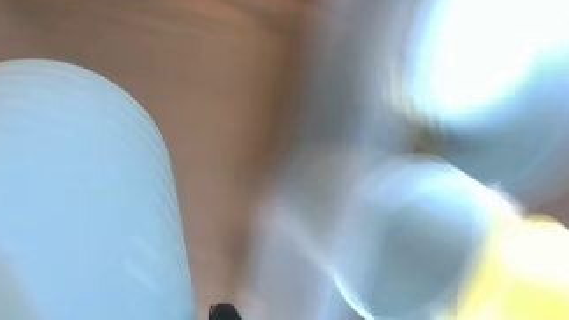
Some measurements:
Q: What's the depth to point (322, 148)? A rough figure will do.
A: About 0.34 m
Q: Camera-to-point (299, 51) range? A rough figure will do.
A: About 0.32 m
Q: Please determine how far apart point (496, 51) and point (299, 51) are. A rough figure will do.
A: About 0.12 m
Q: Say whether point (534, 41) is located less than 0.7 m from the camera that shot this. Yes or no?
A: Yes
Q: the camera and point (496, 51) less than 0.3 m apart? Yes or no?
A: No
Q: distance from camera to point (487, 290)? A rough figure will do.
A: About 0.30 m
